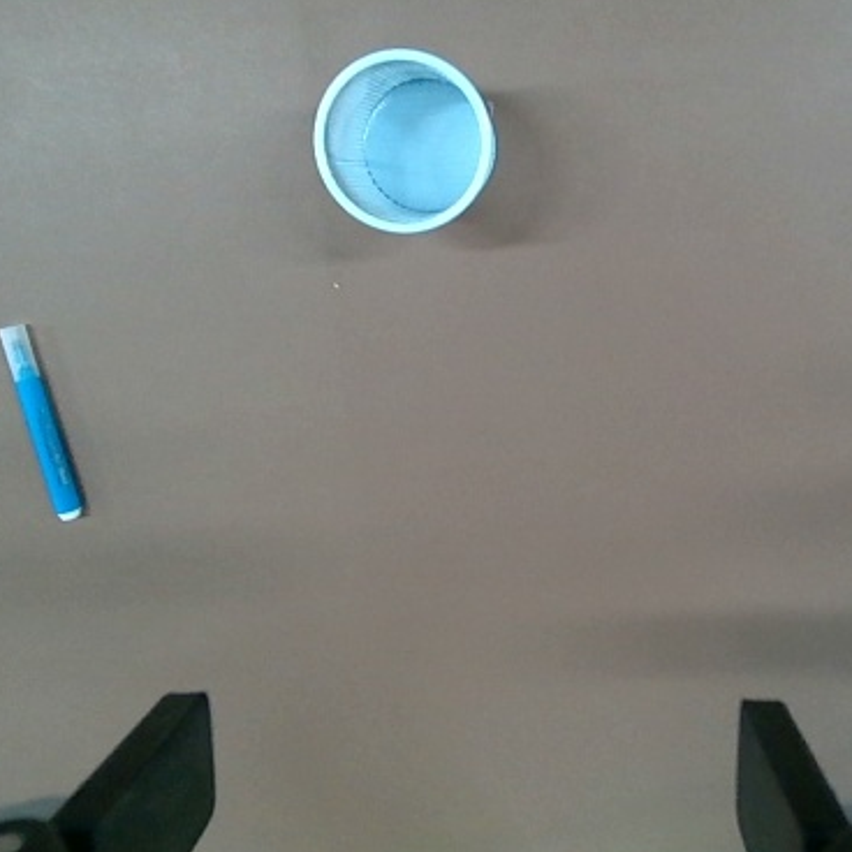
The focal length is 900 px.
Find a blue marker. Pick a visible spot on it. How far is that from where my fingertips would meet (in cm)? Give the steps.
Where the fingertips would meet: pixel (485, 721), depth: about 16.4 cm
Blue marker: pixel (33, 390), depth: about 57.7 cm
Forward = object depth - fingertip depth = 57.7 - 16.4 = 41.3 cm
Right of the fingertips: about -32.1 cm
Down from the fingertips: about -6.3 cm
Straight-line distance = sqrt(forward^2 + right^2 + down^2) = sqrt(41.3^2 + (-32.1)^2 + (-6.3)^2) = 52.7 cm
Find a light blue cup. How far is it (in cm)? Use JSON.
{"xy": [404, 126], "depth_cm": 53.4}
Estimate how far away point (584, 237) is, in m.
0.553
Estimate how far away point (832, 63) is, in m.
0.527
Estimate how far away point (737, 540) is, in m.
0.597
